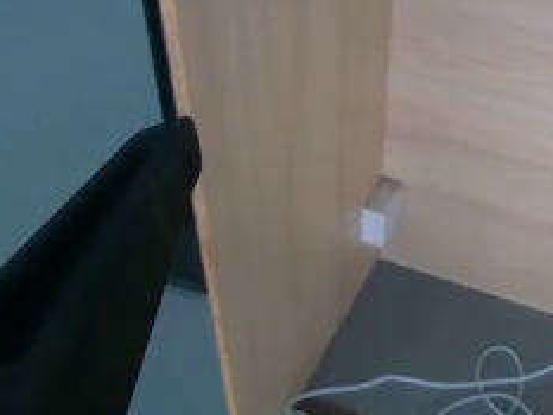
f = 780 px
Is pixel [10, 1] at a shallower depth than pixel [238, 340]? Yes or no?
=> No
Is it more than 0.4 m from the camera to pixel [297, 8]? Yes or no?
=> Yes
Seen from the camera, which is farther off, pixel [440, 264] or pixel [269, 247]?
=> Pixel [440, 264]
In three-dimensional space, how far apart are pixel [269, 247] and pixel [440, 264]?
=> 0.498 m
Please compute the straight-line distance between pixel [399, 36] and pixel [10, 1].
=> 1.290 m
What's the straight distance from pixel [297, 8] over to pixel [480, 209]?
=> 0.551 m
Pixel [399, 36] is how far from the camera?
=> 1.040 m
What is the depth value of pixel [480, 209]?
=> 1.190 m
